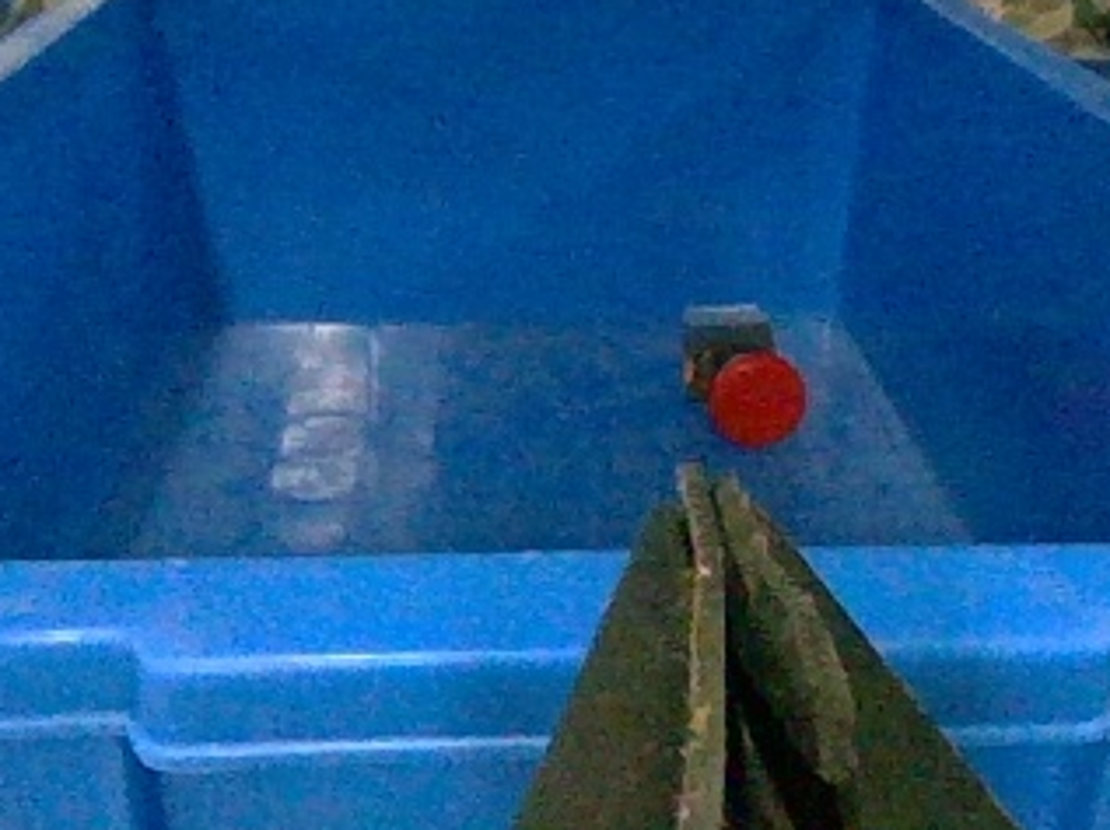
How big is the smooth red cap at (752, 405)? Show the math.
True size ≈ 3.8 cm
Endpoints: (724, 434), (794, 364)
Apparent size = √((794 - 724)² + (434 - 364)²) = 99 px
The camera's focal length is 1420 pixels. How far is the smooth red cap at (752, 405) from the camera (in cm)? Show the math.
Distance from the camera = focal length × true size / apparent size = 1420 × 3.8 / 99 = 54.5 cm
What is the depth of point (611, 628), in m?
0.086
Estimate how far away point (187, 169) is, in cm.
64.1
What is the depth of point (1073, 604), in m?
0.181
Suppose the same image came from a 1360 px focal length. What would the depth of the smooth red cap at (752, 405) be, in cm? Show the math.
Distance from the camera = focal length × true size / apparent size = 1360 × 3.8 / 99 = 52.2 cm
